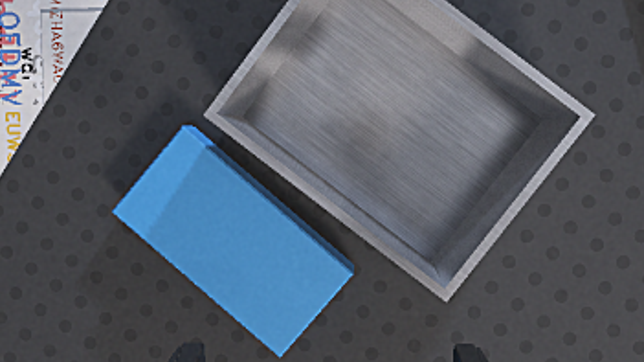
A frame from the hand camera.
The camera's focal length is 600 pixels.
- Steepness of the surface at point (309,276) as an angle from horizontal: 0°
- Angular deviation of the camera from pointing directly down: 6°
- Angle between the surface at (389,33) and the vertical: 90°
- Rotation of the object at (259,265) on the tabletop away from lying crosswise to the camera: 41°
